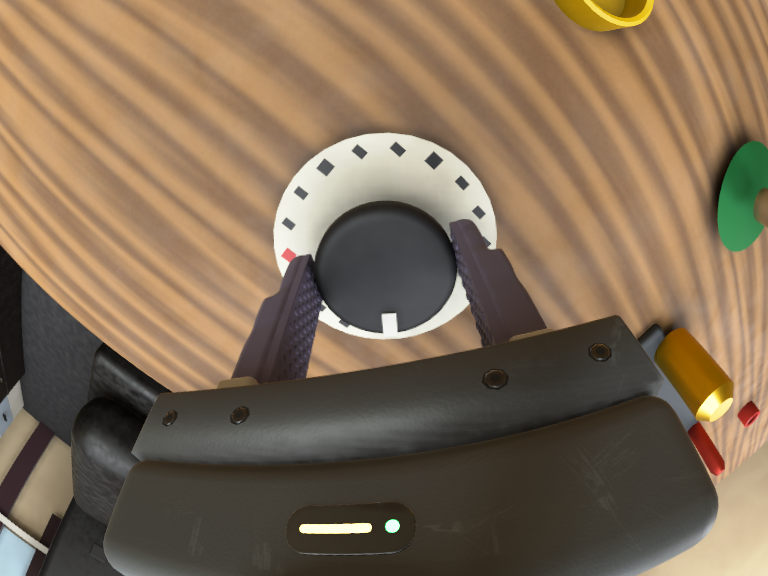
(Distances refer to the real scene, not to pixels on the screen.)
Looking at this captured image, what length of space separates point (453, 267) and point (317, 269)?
2.17 inches

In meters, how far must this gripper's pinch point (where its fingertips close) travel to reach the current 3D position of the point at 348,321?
0.03

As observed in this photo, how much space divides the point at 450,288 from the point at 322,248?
0.06m

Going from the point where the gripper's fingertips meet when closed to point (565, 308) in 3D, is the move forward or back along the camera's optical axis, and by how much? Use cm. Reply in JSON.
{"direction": "forward", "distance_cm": 4.1}

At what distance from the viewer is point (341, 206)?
0.517 feet

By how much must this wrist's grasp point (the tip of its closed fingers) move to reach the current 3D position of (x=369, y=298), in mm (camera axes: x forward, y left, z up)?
(-5, 6, -18)

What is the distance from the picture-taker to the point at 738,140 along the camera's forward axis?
0.13 metres

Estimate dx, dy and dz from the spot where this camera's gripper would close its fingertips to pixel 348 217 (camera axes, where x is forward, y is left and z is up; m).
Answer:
(-0.021, 0.013, 0.013)

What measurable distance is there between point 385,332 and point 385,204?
0.184 feet

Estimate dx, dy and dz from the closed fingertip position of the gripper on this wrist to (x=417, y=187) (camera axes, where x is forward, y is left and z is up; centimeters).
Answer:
(0.1, -1.5, 3.2)

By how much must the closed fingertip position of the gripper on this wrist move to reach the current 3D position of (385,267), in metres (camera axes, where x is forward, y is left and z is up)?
(-0.012, -0.001, -0.005)

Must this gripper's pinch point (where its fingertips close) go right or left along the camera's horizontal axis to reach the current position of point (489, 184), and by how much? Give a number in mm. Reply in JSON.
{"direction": "right", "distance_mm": 50}

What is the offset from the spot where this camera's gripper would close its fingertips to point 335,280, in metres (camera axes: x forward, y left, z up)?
(-0.009, 0.020, -0.010)

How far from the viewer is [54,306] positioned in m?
1.14

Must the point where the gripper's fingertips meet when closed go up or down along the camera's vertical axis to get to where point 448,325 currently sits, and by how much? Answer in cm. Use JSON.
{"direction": "down", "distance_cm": 3.5}

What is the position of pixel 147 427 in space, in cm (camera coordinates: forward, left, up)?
(6.6, 5.6, -3.3)

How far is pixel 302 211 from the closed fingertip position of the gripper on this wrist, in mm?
44

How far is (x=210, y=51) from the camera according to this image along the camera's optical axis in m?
0.12

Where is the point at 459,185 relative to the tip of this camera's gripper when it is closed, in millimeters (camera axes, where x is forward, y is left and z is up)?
(0, -34, 33)

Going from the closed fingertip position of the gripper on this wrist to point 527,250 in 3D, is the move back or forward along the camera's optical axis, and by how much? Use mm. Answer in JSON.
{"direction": "forward", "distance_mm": 23}
